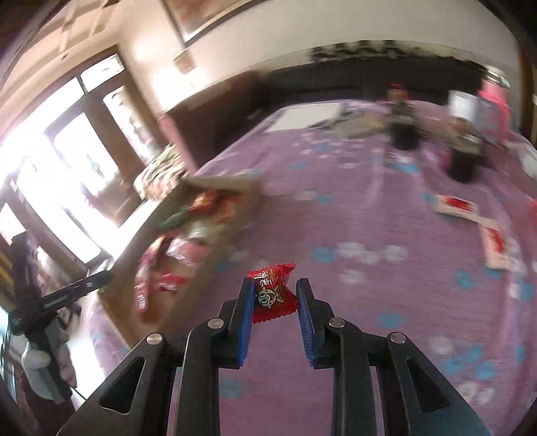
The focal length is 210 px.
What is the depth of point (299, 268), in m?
0.227
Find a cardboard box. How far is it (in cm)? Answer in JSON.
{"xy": [116, 297], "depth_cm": 28.8}
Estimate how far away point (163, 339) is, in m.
0.065
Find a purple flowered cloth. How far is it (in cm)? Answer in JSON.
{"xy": [358, 226], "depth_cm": 23.5}
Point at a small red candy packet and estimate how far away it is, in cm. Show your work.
Pixel: (275, 300)
Endpoints: (271, 266), (276, 317)
Apparent size = √((276 - 271)² + (317 - 266)²) = 51 px
Physical size ≈ 3.0 cm
Distance = focal length × physical size / apparent size = 210 × 3.0 / 51 = 12.4 cm
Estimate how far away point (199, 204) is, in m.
0.345
